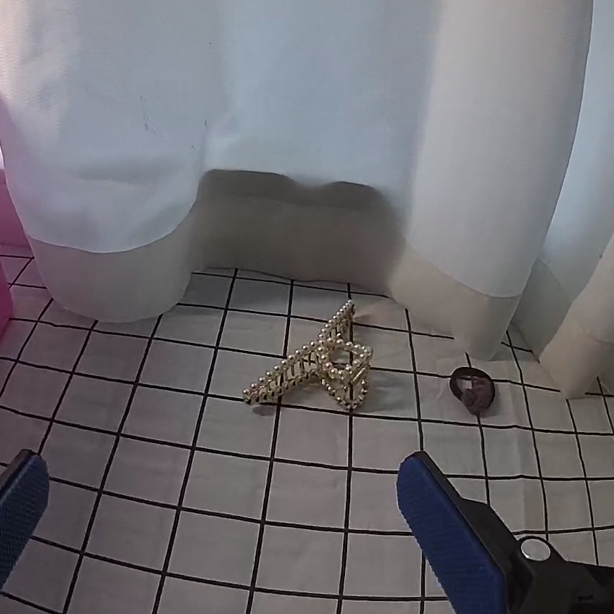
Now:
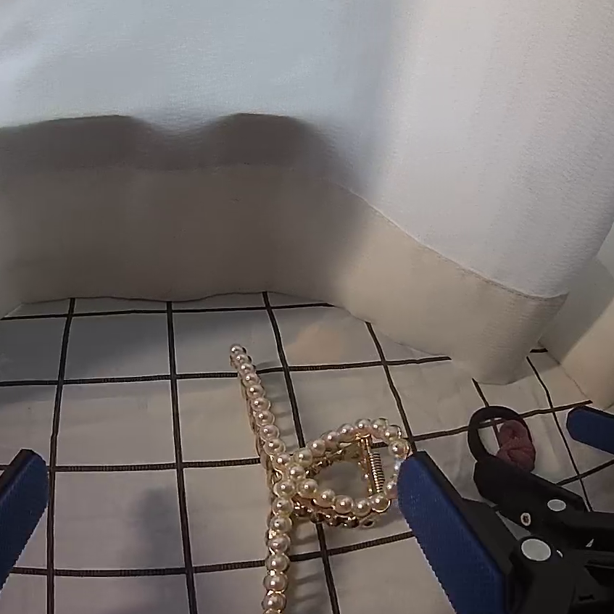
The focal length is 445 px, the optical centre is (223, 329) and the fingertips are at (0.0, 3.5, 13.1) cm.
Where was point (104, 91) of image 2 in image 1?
[271, 160]
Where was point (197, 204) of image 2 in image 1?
[314, 226]
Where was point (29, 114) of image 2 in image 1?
[230, 165]
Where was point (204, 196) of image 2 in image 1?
[318, 222]
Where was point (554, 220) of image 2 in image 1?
[489, 249]
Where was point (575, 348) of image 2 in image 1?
[546, 349]
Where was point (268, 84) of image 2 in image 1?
[355, 166]
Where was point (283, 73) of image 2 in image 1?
[363, 160]
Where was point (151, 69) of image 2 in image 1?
[296, 152]
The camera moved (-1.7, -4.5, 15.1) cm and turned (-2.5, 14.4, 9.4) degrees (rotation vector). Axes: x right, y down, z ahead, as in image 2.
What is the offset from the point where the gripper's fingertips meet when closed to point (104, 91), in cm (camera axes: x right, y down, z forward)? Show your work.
Same point in image 1: (271, 160)
Lens distortion: too large to triangulate
Depth by eye ≈ 14.1 cm
Right of the camera ≈ -4.3 cm
Down from the camera ≈ -8.6 cm
From the fingertips = (right, down, depth) − fingertips = (-4.3, -8.6, 14.1) − (0.0, 3.5, 13.1) = (-4.3, -12.1, 1.0) cm
Would closing now pinch that exact spot? no
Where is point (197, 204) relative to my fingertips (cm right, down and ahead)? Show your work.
Same point in image 1: (314, 226)
Lens distortion: too large to triangulate
Depth by eye ≈ 17.9 cm
Right of the camera ≈ -1.1 cm
Down from the camera ≈ -5.2 cm
From the fingertips = (right, down, depth) − fingertips = (-1.1, -5.2, 17.9) − (0.0, 3.5, 13.1) = (-1.1, -8.7, 4.8) cm
Would closing now pinch that exact spot? no
